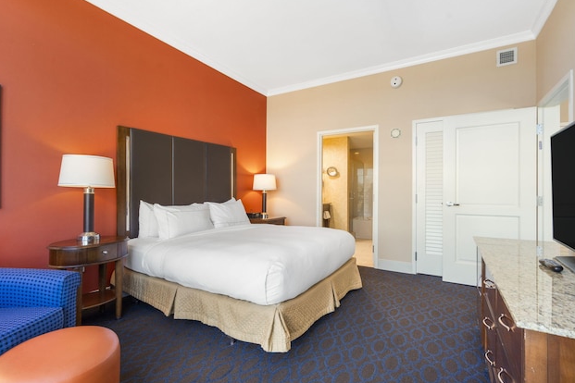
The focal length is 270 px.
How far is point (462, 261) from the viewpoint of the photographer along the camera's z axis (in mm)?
3477

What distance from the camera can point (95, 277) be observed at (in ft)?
8.87

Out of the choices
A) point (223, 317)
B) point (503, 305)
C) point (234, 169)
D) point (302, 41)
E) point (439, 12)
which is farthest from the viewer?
point (234, 169)

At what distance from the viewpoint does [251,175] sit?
16.1 ft

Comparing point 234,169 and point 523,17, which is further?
point 234,169

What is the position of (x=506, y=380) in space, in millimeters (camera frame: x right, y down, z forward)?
(919, 796, 1143)

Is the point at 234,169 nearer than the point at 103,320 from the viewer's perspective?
No

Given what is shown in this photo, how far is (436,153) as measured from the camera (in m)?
3.78

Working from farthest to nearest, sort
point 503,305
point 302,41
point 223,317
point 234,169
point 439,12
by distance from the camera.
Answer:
point 234,169 → point 302,41 → point 439,12 → point 223,317 → point 503,305

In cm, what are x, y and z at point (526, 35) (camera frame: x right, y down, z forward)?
(288, -188, 329)

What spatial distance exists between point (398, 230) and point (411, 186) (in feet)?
2.26

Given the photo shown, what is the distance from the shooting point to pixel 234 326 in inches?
77.5

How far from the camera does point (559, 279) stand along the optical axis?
116cm

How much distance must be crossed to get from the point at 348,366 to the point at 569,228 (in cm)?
150

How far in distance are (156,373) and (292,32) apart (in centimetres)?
361

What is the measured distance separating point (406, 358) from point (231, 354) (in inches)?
48.8

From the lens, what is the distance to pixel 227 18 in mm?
3059

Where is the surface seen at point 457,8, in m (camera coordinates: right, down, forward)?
(1.79, -1.93, 2.87)

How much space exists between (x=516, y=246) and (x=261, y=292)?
175 cm

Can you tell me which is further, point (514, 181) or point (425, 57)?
point (425, 57)

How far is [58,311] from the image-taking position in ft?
5.20

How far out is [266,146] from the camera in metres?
5.32

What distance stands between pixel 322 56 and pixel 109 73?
106 inches
